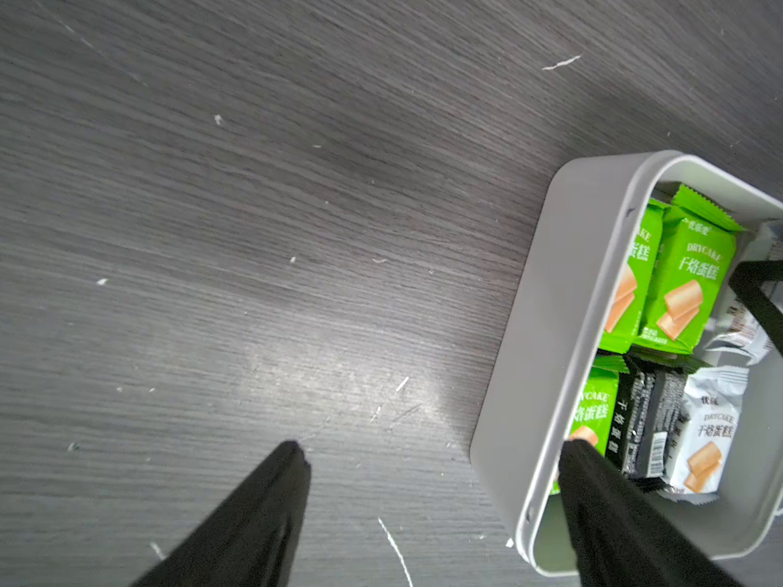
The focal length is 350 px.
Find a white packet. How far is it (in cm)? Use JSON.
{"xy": [702, 435], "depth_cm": 21.0}
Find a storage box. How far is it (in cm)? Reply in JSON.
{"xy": [599, 189], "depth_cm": 14.8}
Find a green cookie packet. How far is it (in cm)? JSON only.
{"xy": [595, 411], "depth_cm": 17.6}
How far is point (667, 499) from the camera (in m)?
0.212
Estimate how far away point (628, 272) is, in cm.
16.8
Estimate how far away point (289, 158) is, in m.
0.145
